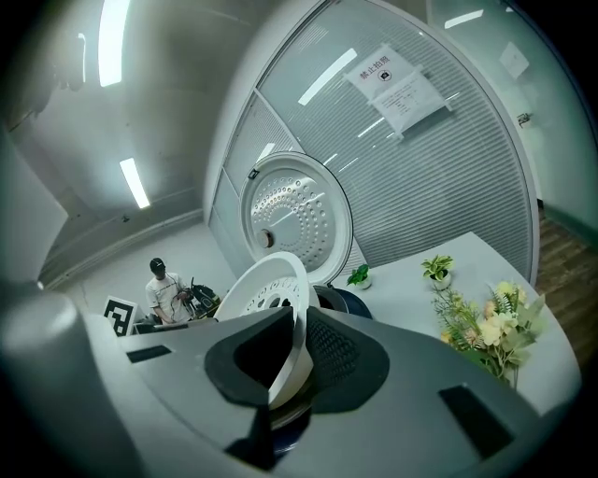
**Which has the larger distance to the camera, pixel [194, 193] or pixel [367, 296]?**
pixel [194, 193]

**Is pixel [245, 254] nearer than 40 inches to the camera or not? (Y/N)**
N

**Need depth of pixel [177, 230] from the camera. In inches, please. Digits only.**
115.1

**What's the range from the camera to pixel [283, 181]? In inches, please. Digits only.**
9.9

**Any idea how far pixel [367, 296] is from pixel [283, 181]? In inches, please. Digits only.**
19.3

**What's the distance to pixel [276, 175] from the camera position? In inches, please. Digits only.**
10.1

**What's the camera depth reading for pixel [358, 257]? In inches, please. Digits only.**
39.1

